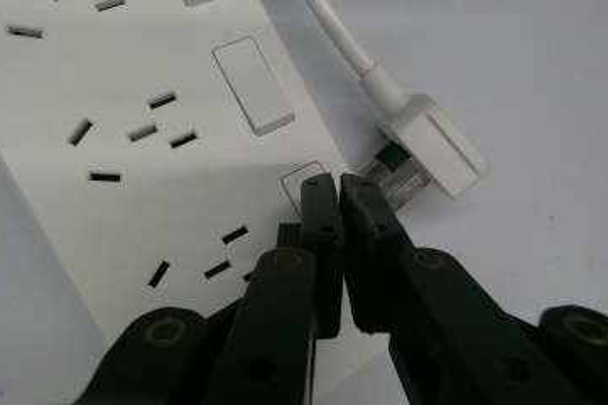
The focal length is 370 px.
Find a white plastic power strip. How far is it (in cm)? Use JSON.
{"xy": [157, 179], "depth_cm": 10.3}
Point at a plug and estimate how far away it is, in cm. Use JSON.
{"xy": [428, 142], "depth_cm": 11.8}
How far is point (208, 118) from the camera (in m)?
0.108
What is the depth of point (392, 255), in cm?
7.5
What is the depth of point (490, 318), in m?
0.057
